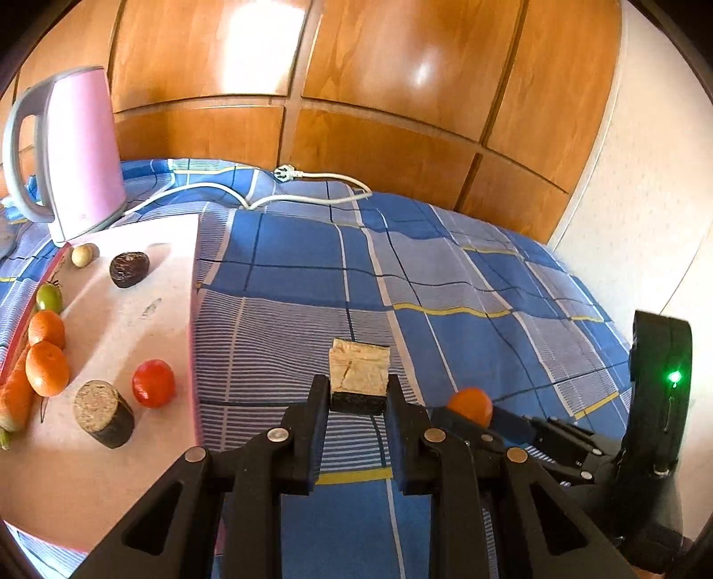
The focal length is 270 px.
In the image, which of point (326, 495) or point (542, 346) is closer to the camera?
point (326, 495)

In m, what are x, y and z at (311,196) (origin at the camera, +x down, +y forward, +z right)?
(-0.174, 0.388, -0.064)

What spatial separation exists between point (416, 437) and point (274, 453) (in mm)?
43

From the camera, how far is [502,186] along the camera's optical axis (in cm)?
52.8

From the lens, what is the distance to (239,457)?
70 mm

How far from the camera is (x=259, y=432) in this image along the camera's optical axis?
0.474ft

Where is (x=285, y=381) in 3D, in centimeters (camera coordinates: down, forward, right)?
(4.8, 17.7, -4.6)

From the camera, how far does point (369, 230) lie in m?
0.365

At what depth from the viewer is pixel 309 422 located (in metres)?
0.085

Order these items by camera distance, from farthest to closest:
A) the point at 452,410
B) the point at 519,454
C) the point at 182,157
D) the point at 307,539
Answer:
the point at 182,157 → the point at 452,410 → the point at 307,539 → the point at 519,454

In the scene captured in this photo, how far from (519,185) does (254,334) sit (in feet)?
2.177

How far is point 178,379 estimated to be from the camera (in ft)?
0.488

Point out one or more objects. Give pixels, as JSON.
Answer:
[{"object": "green light", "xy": [675, 377]}]

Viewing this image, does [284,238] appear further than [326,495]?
Yes

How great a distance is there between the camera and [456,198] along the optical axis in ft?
1.778

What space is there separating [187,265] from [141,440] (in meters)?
0.171

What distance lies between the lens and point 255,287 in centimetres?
23.9

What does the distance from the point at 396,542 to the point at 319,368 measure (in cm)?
13.0
